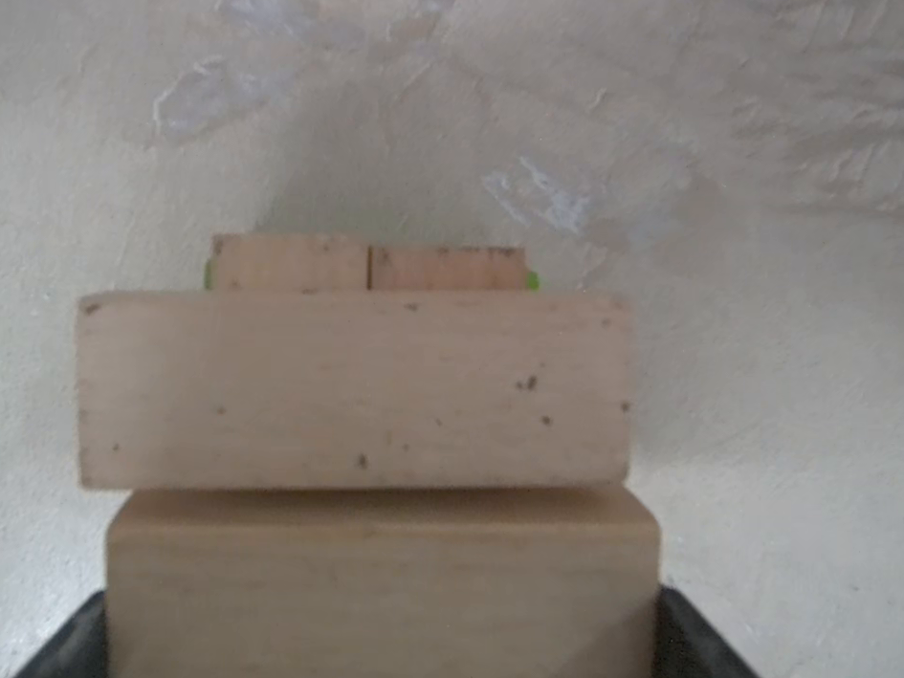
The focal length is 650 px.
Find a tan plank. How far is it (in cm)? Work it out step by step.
Position in the image: (236, 387)
Endpoints: (79, 390), (628, 390)
Apparent span = 628 - 79 = 549 px
True span: about 7.4 cm
Depth = focal length * true span / apparent span = 650 * 7.4 / 549 = 8.8 cm
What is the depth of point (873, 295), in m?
0.150
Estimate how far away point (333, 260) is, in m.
0.101
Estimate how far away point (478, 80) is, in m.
0.145
